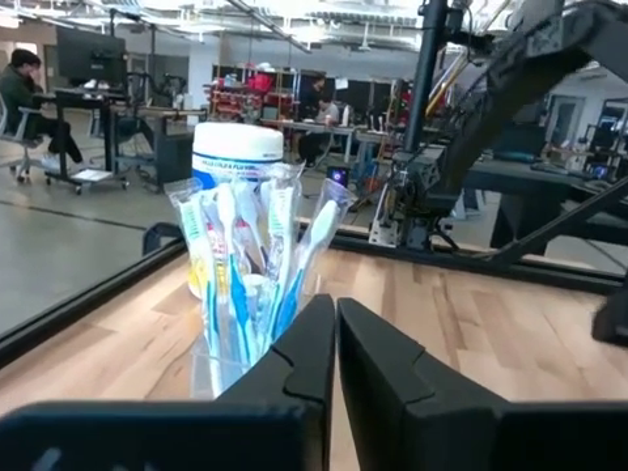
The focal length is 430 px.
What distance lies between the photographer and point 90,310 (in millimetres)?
459

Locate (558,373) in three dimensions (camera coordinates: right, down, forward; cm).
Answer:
(27.1, 15.4, 47.7)

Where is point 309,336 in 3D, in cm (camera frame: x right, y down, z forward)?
(-0.1, 1.9, 8.1)

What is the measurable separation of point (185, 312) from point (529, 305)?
19.60 inches

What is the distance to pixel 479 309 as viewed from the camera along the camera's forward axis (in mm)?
610

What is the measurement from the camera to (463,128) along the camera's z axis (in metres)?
0.62

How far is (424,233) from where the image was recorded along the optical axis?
2.520 feet

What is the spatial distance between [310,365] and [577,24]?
0.51 metres

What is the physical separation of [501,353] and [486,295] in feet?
0.56

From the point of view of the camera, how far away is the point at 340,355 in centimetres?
9.6

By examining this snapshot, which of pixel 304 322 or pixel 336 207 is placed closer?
pixel 304 322

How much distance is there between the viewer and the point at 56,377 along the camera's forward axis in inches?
13.82

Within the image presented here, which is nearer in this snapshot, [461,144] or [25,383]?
[25,383]

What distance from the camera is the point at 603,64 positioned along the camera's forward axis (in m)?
0.41

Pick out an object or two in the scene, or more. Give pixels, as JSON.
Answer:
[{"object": "station", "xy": [251, 280]}]

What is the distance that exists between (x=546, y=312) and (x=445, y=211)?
0.729ft

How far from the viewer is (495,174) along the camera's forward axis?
113.7 cm
